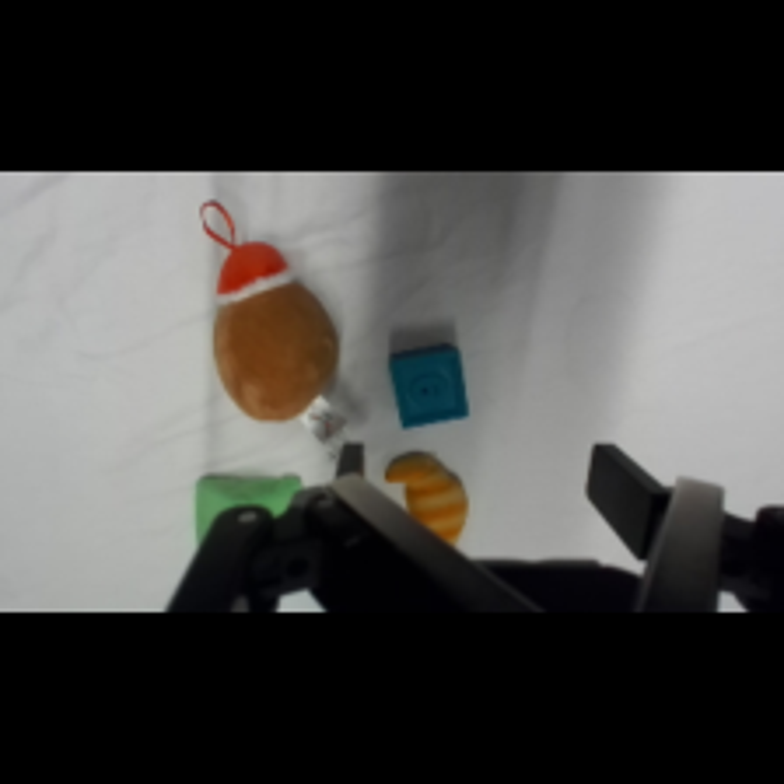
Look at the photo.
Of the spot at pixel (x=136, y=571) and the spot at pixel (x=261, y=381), the spot at pixel (x=261, y=381) is higher.
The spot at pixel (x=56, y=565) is 0.0 cm above the table.
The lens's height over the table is 37.8 cm.
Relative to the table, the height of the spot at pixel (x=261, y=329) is 8.2 cm.
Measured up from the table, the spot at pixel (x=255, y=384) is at 8.2 cm.
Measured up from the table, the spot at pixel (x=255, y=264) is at 4.8 cm.
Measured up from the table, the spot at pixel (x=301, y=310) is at 6.6 cm.
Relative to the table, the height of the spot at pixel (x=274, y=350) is 8.3 cm.
